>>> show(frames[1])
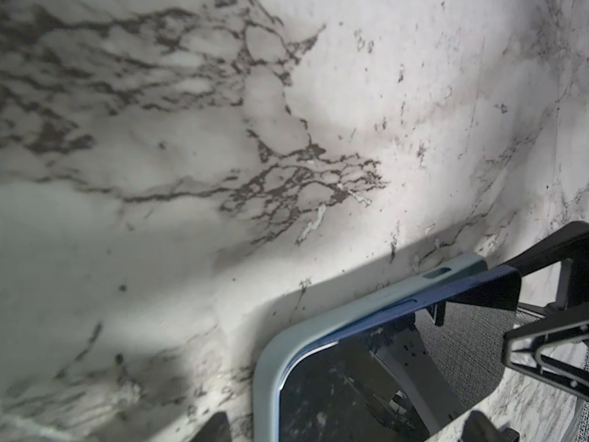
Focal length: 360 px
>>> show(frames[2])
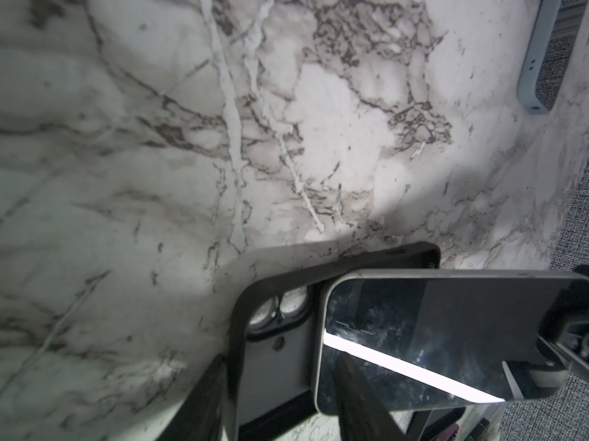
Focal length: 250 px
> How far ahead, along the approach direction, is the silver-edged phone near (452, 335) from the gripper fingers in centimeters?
2.6 cm more.
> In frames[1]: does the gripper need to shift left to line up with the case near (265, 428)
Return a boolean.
true
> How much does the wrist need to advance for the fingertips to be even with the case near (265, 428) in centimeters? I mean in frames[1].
The case near (265, 428) is 1.3 cm ahead.
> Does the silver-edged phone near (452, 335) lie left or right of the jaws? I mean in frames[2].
I'm going with right.
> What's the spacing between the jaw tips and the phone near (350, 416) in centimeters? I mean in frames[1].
Looks like 3.9 cm.
